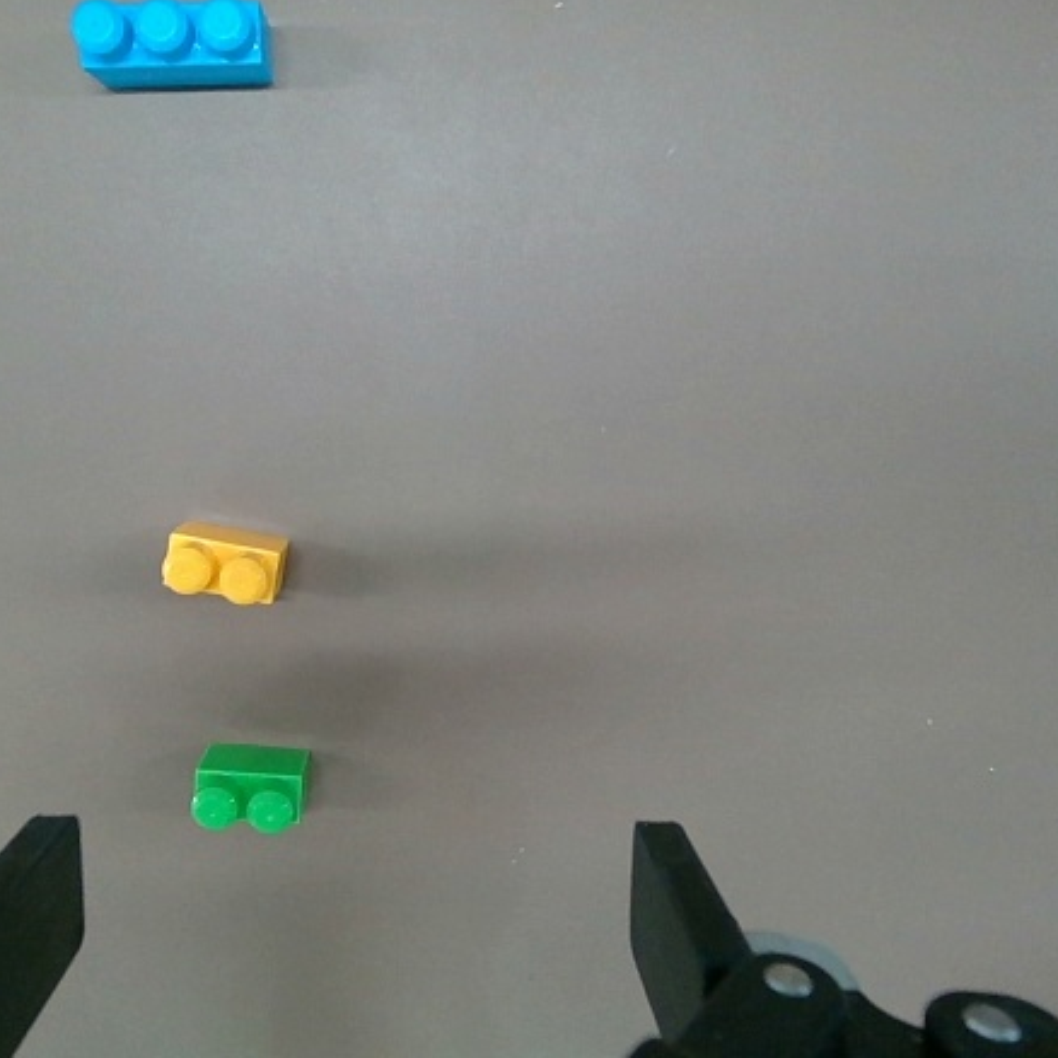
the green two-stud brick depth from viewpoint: 54.7 centimetres
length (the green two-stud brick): 6.6 centimetres
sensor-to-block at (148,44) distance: 47.4 centimetres
